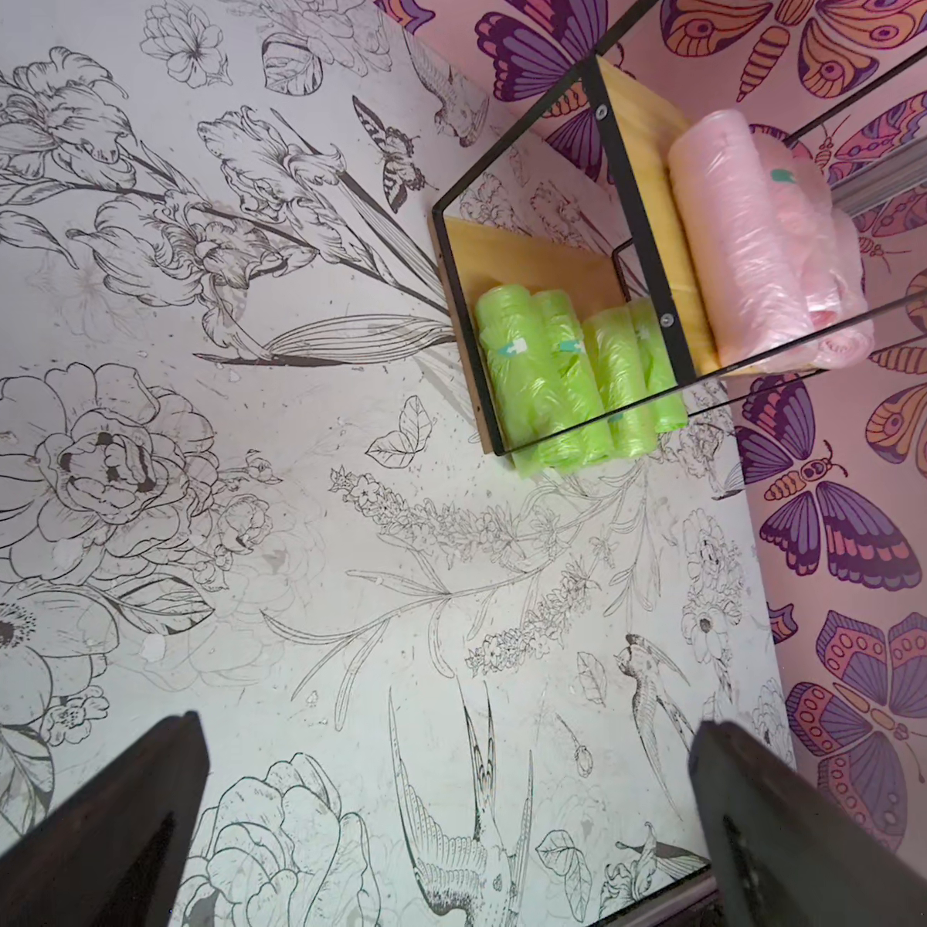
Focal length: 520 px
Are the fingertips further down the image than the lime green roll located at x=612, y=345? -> Yes.
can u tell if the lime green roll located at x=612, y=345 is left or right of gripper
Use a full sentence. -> The side of the gripper that the lime green roll located at x=612, y=345 is on is the right.
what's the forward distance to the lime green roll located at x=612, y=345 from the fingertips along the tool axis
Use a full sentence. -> Along the gripper's pointing direction, the lime green roll located at x=612, y=345 lies ahead of the fingertips by 420 mm.
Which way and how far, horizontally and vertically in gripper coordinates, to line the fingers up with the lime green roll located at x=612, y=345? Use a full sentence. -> Move the gripper 151 mm to the right and 48 mm down.
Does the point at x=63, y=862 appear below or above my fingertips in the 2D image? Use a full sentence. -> The point at x=63, y=862 appears below the fingertips in the 2D image.
